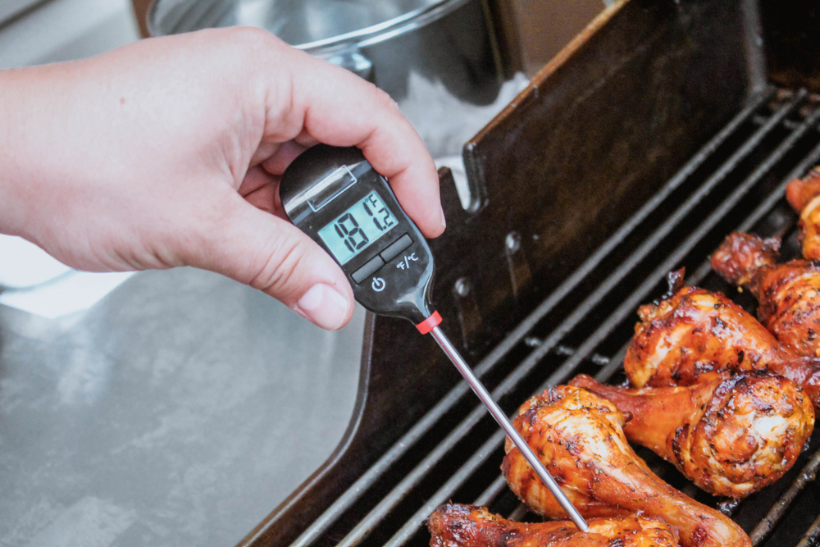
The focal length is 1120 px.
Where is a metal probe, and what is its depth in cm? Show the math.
Pixel: (508, 426)
Edge pixels: (433, 328), (585, 530)
Size in the image = sqrt((585 - 433)^2 + (530 - 328)^2) = 253 px
Real size ≈ 9.9 cm
Depth = focal length * real size / size in the image = 1120 * 9.9 / 253 = 43.8 cm
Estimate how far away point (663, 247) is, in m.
0.585
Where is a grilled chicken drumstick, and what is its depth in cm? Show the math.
Pixel: (719, 427)
Edge pixels: (570, 383), (808, 439)
Size in the image = sqrt((808 - 570)^2 + (439 - 383)^2) = 244 px
Real size ≈ 9.8 cm
Depth = focal length * real size / size in the image = 1120 * 9.8 / 244 = 45.0 cm
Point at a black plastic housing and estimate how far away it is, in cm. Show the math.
Pixel: (310, 221)
Edge pixels: (303, 152), (428, 316)
Size in the image = sqrt((428 - 303)^2 + (316 - 152)^2) = 206 px
Real size ≈ 8.4 cm
Depth = focal length * real size / size in the image = 1120 * 8.4 / 206 = 45.7 cm
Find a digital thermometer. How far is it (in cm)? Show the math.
Pixel: (380, 256)
Edge pixels: (302, 154), (587, 528)
Size in the image = sqrt((587 - 302)^2 + (528 - 154)^2) = 470 px
Real size ≈ 19.2 cm
Depth = focal length * real size / size in the image = 1120 * 19.2 / 470 = 45.8 cm
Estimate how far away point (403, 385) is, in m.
0.524
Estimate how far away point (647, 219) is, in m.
0.602
